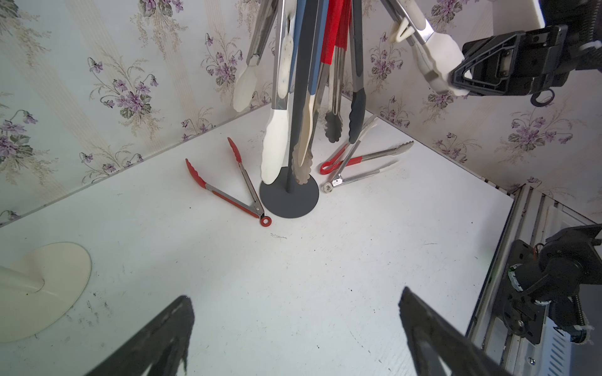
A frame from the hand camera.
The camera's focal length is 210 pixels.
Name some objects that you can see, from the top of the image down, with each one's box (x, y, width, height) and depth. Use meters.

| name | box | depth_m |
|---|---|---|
| black utensil stand | [259, 1, 60, 217] | 0.484 |
| red handled tongs | [186, 137, 86, 90] | 0.450 |
| red handled tongs | [319, 141, 95, 34] | 0.558 |

